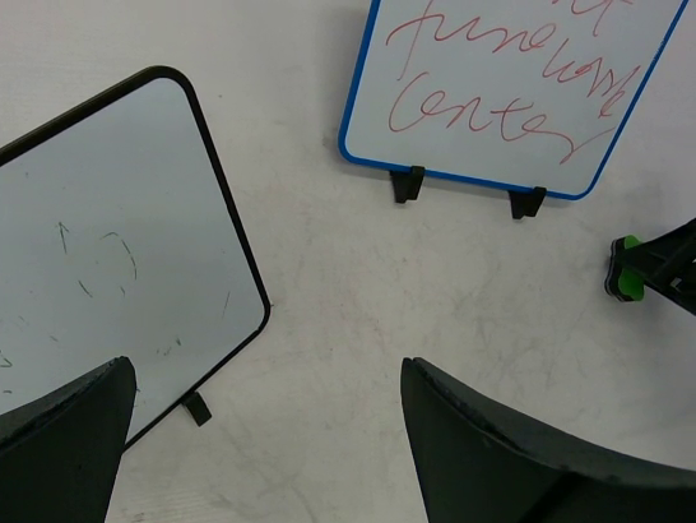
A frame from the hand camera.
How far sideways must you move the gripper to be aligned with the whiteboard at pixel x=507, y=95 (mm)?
Right 202 mm
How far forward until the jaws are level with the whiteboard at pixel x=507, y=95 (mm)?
About 361 mm
